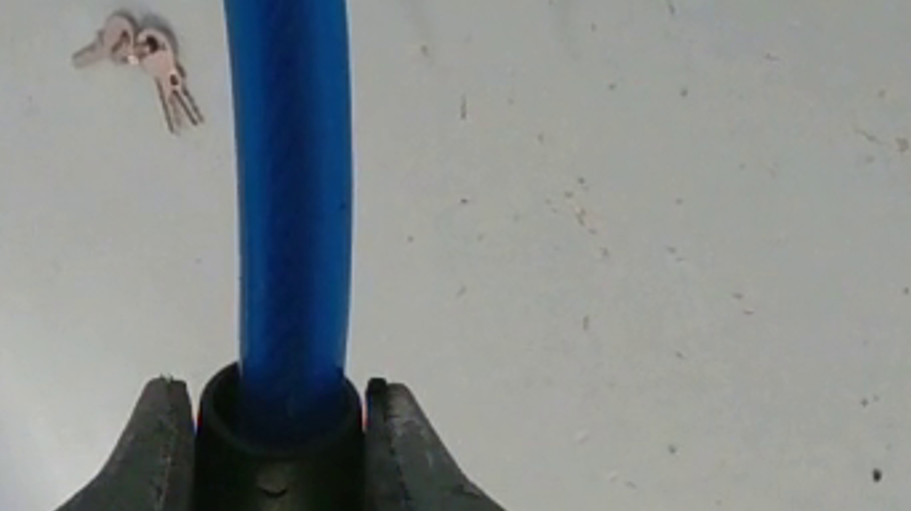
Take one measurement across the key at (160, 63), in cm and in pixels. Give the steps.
Physical size ≈ 3.2 cm
Edge pixels: (144, 27), (188, 126)
Size in pixels = √((188 − 144)² + (126 − 27)²) = 108 px
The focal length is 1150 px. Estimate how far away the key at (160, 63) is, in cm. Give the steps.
Depth = focal length × physical size / size in pixels = 1150 × 3.2 / 108 = 34.1 cm
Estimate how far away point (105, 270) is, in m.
0.399
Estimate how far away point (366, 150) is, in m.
0.313
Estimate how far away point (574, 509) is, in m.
0.316
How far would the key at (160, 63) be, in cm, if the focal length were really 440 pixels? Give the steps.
Depth = focal length × physical size / size in pixels = 440 × 3.2 / 108 = 13.0 cm
